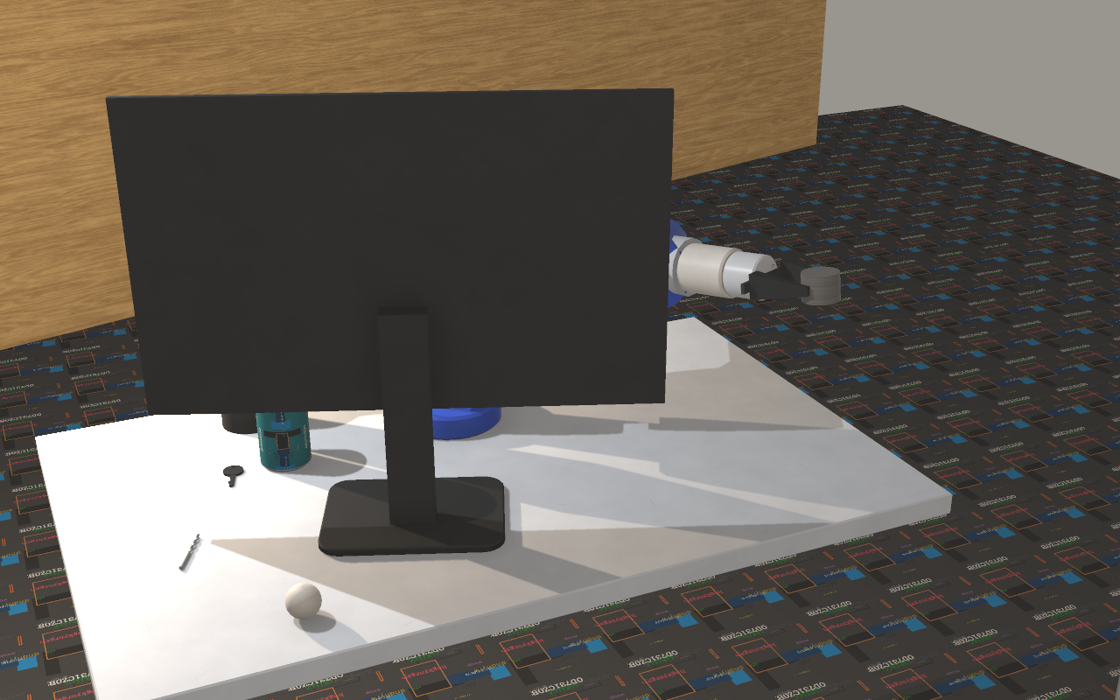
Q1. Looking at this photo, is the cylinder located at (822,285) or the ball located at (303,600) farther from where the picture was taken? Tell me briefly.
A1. The cylinder sits farther back.

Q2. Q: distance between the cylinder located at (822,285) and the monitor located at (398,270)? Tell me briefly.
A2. That's roughly 0.58 m.

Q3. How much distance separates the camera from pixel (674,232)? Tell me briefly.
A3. Roughly 2.00 m.

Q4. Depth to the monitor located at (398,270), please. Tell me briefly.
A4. 1.55 m or so.

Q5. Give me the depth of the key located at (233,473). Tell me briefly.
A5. It's roughly 1.78 m from the lens.

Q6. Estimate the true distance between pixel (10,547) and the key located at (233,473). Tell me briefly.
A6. I'd say 1.90 m.

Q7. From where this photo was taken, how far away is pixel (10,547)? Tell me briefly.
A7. That's 3.41 m.

